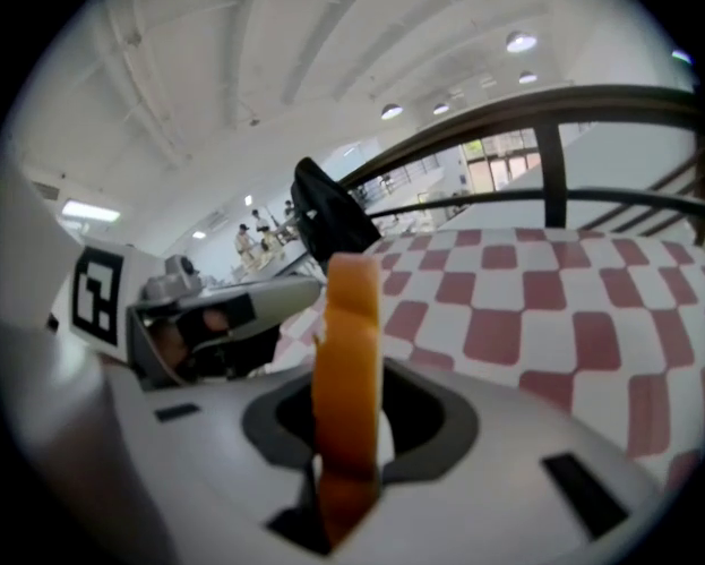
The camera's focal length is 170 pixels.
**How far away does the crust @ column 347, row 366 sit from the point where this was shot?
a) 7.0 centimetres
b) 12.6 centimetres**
a

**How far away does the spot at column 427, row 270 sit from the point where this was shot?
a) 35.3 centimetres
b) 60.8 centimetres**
a

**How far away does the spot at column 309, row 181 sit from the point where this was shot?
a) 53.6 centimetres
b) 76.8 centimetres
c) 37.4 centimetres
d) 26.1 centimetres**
a

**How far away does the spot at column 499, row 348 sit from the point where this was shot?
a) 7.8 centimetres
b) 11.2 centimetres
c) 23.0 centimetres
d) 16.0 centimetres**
d

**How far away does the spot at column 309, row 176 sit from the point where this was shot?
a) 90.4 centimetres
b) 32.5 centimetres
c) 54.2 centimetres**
c

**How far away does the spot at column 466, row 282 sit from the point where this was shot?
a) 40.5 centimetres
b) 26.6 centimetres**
b

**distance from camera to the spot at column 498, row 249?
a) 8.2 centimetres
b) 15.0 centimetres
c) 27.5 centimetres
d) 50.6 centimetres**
c

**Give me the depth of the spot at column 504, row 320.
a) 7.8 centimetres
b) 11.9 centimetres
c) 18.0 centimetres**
c

